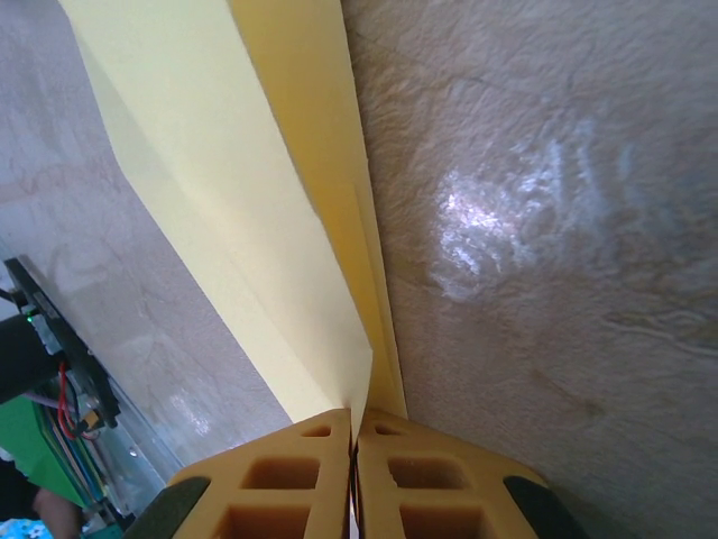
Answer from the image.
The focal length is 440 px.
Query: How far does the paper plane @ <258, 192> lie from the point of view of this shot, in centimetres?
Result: The depth is 8.3 centimetres.
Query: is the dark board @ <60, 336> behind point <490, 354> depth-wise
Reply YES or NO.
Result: YES
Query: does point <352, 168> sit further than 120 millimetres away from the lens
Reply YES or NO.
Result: NO
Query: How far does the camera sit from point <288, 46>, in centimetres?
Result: Around 6.2 centimetres.
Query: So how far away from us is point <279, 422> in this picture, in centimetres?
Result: Roughly 12.6 centimetres.
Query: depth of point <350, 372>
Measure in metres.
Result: It's roughly 0.084 metres from the lens.
